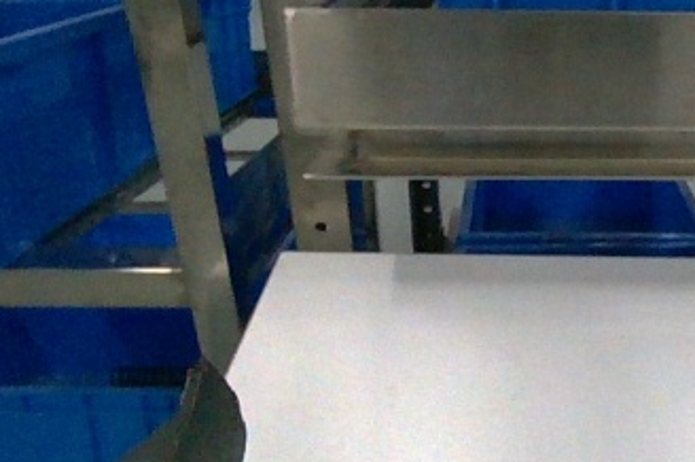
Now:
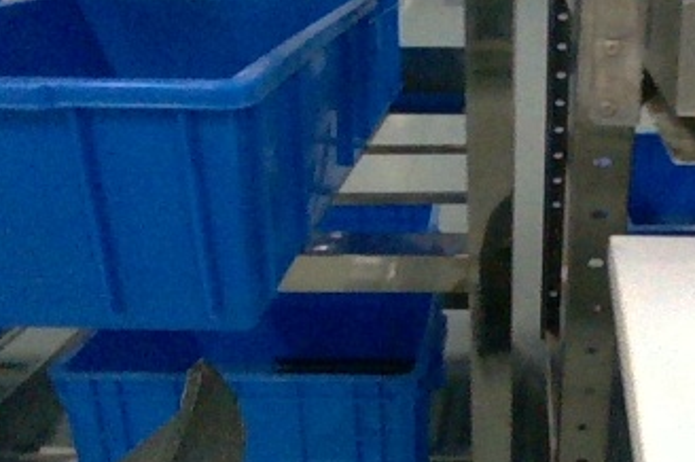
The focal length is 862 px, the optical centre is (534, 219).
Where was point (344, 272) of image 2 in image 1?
[54, 286]
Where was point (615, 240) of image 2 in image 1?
[284, 257]
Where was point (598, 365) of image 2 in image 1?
hidden
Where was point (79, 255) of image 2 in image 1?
out of view
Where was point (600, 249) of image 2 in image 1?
hidden
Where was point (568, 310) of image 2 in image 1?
hidden
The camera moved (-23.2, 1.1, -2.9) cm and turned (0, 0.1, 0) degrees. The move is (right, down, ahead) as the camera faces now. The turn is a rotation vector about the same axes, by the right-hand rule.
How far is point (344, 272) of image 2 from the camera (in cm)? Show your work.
In image 1: (54, 286)
Lens distortion: small
With the camera's turn undone = (54, 286) rotated by (0, -0.1, 0) degrees = (52, 286)
Parallax in x = 52 - 344 = -292 px
Pixels from centre = 52 - 534 = -482 px
Depth = (focal length × move right - pixels from centre × move ahead) / parallax = (862 × (-23.2) - (-482) × (-2.9)) / (-292) = (-19998.4 - 1397.8) / (-292) = -21396.2 / (-292) = 73.3 cm
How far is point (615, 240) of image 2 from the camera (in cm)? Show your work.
In image 1: (284, 257)
Lens distortion: small
With the camera's turn undone = (284, 257) rotated by (0, -0.1, 0) degrees = (282, 257)
Parallax in x = 282 - 615 = -333 px
Pixels from centre = 282 - 534 = -252 px
Depth = (focal length × move right - pixels from centre × move ahead) / parallax = (862 × (-23.2) - (-252) × (-2.9)) / (-333) = (-19998.4 - 730.8) / (-333) = -20729.2 / (-333) = 62.2 cm
